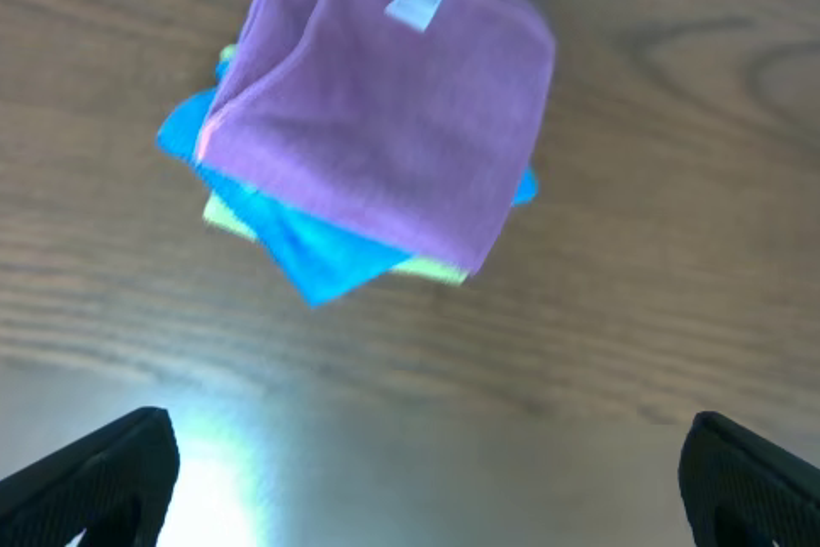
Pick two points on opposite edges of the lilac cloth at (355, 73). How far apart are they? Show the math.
Physical span ≈ 14.4 cm
Edges: (242, 32), (535, 138)
Span in the image = √((535 - 242)² + (138 - 32)²) = 312 px
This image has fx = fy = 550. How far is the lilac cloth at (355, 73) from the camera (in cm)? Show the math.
Depth = focal length · physical span / span in the image = 550 · 14.4 / 312 = 25.4 cm
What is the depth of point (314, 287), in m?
0.283
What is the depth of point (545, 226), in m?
0.354
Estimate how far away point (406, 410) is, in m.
0.339
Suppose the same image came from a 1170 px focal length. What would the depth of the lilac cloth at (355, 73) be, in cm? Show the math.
Depth = focal length · physical span / span in the image = 1170 · 14.4 / 312 = 54.0 cm
